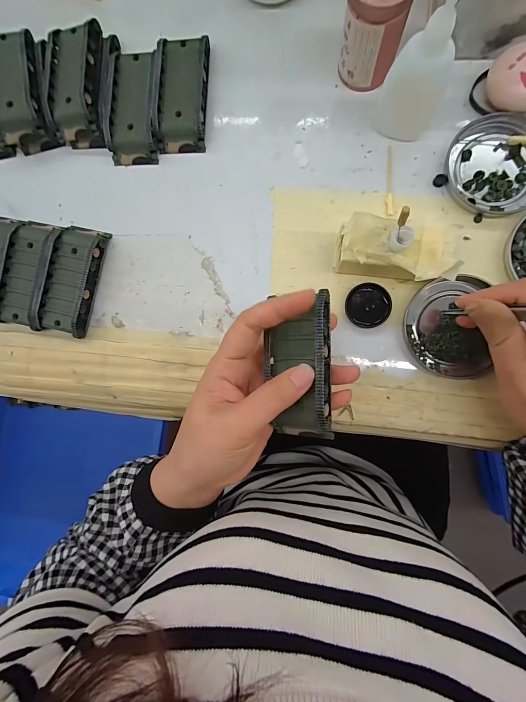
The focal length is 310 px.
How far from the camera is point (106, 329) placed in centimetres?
28.0

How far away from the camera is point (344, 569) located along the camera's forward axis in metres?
0.179

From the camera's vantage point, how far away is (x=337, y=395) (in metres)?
0.205

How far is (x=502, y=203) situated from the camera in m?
0.246

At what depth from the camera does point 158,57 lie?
265 mm

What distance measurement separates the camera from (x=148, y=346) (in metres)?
0.270

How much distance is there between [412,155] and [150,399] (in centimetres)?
30.4

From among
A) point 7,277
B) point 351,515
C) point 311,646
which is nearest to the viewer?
point 311,646

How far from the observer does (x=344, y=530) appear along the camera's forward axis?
0.206 m

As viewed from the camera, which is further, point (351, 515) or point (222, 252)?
point (222, 252)

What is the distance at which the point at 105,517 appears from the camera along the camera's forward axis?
0.238 m

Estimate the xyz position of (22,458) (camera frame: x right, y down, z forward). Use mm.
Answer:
(-516, 231, 657)

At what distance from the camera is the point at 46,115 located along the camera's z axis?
0.273 meters

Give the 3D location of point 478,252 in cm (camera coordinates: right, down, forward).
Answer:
(17.4, -7.9, 24.6)

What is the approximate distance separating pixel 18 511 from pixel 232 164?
80.7cm

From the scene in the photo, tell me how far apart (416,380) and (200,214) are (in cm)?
23.3

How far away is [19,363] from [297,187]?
0.969ft

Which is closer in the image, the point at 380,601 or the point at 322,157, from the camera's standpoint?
the point at 380,601

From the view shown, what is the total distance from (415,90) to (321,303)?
0.569 ft

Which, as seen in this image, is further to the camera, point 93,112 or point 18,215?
point 18,215

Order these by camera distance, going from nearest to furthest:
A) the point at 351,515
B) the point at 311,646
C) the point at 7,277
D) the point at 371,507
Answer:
the point at 311,646 < the point at 351,515 < the point at 371,507 < the point at 7,277

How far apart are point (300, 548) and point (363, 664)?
2.21 inches

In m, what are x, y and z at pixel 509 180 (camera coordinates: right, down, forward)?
(0.198, -0.136, 0.245)
